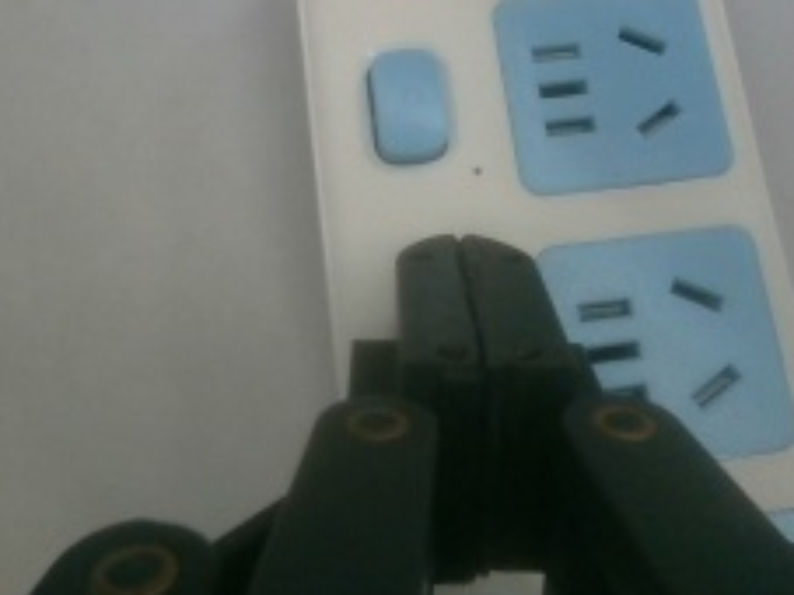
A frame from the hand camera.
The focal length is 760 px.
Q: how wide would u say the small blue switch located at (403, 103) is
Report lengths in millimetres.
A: Maybe 12 mm.
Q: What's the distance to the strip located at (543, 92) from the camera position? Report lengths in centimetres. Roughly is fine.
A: It's about 12 cm away.
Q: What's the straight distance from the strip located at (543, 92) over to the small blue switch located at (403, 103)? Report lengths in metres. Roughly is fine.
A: 0.02 m
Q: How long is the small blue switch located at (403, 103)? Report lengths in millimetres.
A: I'd say 18 mm.
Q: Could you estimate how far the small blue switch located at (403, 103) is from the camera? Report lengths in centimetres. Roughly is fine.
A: 12 cm or so.
